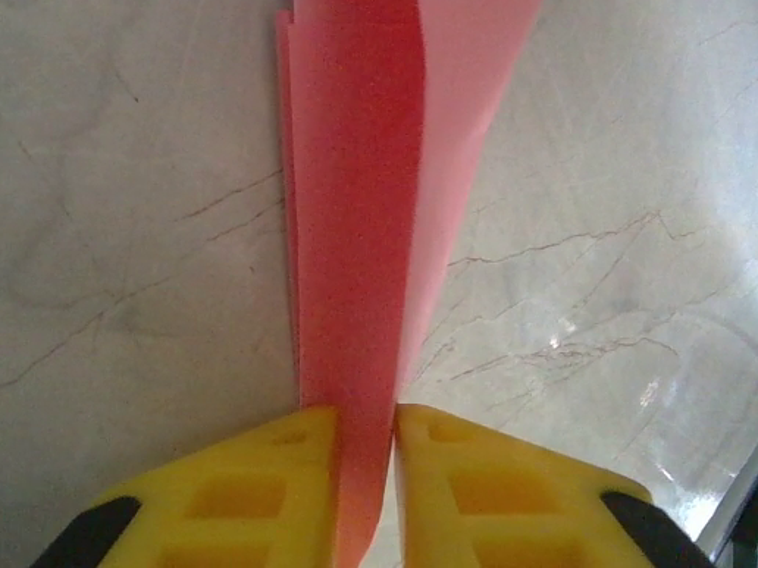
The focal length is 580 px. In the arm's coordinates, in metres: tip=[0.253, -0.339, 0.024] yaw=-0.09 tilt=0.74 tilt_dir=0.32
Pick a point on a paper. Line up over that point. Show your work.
Paper: pixel (385, 157)
Going straight down, the gripper lands at: (364, 434)
Error right in the image ≈ 0.002 m
Error up in the image ≈ 0.045 m
Image right, in the arm's axes = (cos(yaw), sin(yaw)) = (cos(-0.09), sin(-0.09)) = (0.996, -0.090)
Image up, in the arm's axes = (-sin(yaw), cos(yaw)) = (0.090, 0.996)
Move = error right × image right + error up × image up = 0.002 × (0.996, -0.090) + 0.045 × (0.090, 0.996) = (0.006, 0.045) m
Goal = tip + move = (0.253, -0.339) + (0.006, 0.045) = (0.259, -0.294) m
Length of the move = √(0.006² + 0.045²) = 0.045 m
Lined up before moving (within 0.02 m)? 0.045 ≥ 0.02, so no
